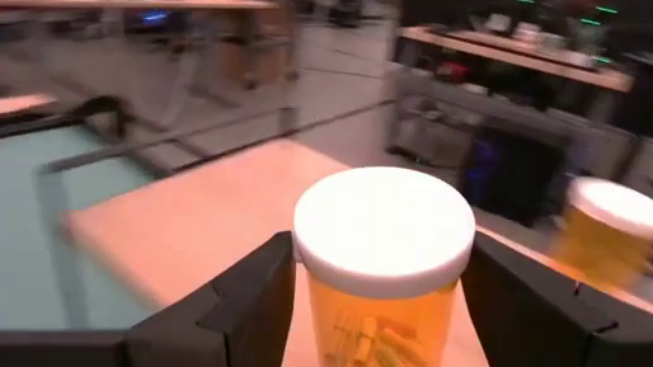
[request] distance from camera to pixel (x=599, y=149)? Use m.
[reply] It's about 2.431 m away.
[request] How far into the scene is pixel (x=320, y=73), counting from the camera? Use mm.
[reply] Its depth is about 4460 mm.
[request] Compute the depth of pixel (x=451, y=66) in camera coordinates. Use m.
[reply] Its depth is about 2.775 m.
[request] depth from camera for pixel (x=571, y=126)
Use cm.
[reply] Looks like 234.4 cm.
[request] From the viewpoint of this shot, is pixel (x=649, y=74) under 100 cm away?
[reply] no
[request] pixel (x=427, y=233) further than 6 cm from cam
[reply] yes
